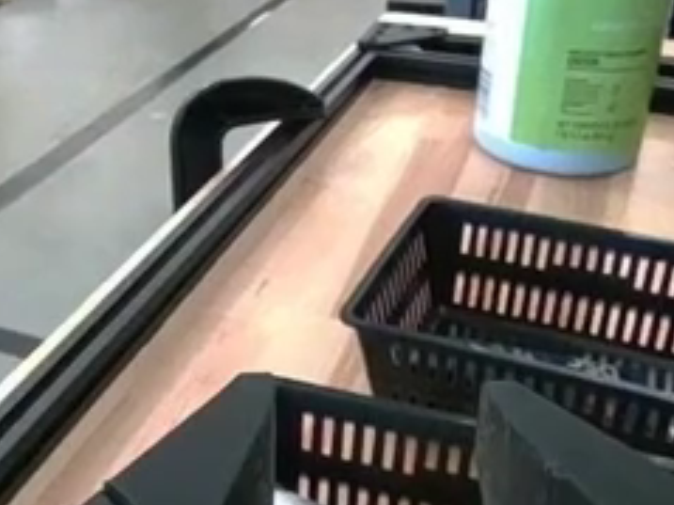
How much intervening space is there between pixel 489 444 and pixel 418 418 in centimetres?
19.3

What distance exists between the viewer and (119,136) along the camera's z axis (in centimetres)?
284.5

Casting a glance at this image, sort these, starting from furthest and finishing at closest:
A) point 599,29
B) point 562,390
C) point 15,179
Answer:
point 15,179, point 599,29, point 562,390

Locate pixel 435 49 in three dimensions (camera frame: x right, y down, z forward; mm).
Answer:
(80, -166, 757)

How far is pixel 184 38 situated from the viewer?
3.678m

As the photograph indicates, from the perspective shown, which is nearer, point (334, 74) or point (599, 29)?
point (599, 29)

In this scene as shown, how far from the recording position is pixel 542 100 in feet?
1.834

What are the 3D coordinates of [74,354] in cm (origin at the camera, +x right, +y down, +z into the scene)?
(-11.3, 4.4, 38.8)

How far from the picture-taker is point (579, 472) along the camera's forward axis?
79 millimetres

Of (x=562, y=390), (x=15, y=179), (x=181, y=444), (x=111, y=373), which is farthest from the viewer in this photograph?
(x=15, y=179)

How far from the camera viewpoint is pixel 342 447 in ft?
0.994

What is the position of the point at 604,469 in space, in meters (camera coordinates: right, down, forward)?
(0.023, 0.019, 0.080)

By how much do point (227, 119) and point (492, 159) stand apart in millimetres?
172

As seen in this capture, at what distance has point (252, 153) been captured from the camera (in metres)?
0.563

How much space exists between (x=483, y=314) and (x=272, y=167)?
184 millimetres

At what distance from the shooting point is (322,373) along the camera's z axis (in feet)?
1.310

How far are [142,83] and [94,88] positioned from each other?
0.171 m

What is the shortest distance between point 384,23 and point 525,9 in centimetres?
26.0

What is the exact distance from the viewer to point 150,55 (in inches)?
138.37

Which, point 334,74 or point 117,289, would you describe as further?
point 334,74

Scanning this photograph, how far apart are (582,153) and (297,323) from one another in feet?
0.777

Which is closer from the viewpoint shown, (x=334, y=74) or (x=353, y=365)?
(x=353, y=365)

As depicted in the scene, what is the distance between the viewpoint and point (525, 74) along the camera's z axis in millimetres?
560
